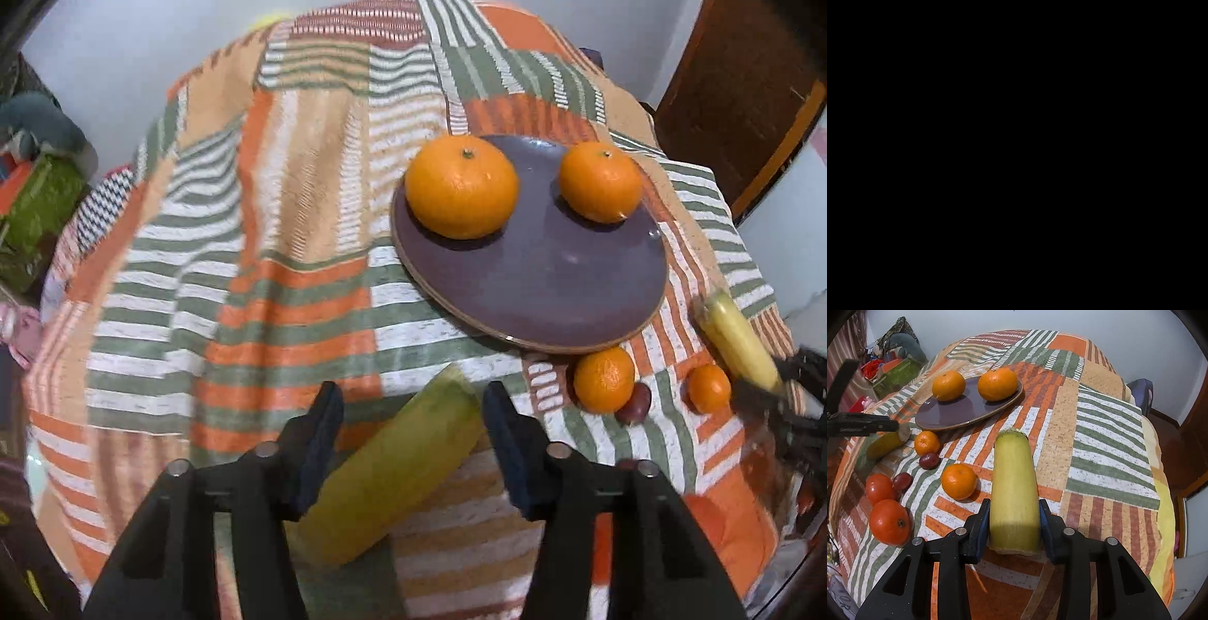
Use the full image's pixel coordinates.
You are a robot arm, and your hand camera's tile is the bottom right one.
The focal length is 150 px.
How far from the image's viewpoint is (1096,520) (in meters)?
0.117

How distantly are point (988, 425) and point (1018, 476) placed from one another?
10.3cm

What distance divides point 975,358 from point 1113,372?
41.4 centimetres

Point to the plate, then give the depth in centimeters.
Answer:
(960, 410), 22.0 centimeters

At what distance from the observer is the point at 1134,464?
0.146 meters

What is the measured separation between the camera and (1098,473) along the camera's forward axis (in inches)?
5.52

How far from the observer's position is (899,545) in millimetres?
101

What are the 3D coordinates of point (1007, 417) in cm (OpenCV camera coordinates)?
(-1.3, -6.2, 18.8)

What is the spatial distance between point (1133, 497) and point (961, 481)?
6.99 inches

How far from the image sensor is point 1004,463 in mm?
115

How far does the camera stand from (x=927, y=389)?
280 mm

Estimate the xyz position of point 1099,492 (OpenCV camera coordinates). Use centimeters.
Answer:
(8.3, 2.7, 13.2)

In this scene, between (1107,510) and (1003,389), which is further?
(1003,389)

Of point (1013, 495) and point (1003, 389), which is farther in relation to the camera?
point (1003, 389)

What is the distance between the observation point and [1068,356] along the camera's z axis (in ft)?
0.944

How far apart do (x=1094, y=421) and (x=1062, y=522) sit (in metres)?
0.151

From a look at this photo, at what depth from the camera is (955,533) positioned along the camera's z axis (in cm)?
7.2

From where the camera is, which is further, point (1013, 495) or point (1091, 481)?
point (1091, 481)
